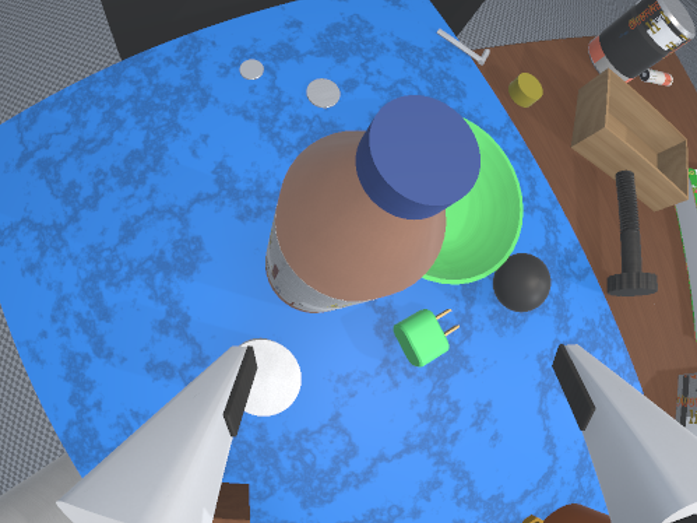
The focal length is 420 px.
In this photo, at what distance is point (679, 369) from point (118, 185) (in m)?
0.547

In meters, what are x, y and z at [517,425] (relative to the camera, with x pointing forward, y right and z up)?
(0.286, 0.128, -0.128)

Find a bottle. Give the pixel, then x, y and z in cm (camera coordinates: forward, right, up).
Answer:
(351, 230), at (12.1, 0.1, 0.9)

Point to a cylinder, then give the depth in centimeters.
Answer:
[273,378], 20.9 centimeters

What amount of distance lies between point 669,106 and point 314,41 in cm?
47.3

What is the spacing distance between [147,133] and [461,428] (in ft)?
0.994

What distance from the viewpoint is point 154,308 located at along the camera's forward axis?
243 millimetres

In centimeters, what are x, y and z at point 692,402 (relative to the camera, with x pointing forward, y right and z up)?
(31.3, 35.3, -15.4)

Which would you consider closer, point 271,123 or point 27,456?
point 271,123

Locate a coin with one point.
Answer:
[323,92]

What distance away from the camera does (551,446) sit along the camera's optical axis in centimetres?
29.0

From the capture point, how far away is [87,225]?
239mm

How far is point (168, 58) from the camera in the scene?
26.9 cm

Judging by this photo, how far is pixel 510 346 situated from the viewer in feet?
0.969

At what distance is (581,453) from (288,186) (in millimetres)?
332

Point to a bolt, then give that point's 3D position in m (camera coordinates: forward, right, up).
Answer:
(630, 245), at (0.307, 0.246, 0.011)

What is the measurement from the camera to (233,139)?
272 mm

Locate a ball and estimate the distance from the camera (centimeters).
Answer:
[521, 283], 26.2 centimeters

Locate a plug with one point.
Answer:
(422,337)

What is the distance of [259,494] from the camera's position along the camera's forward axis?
0.780 feet

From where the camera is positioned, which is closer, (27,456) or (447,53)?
(447,53)

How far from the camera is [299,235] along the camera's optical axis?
0.136 m
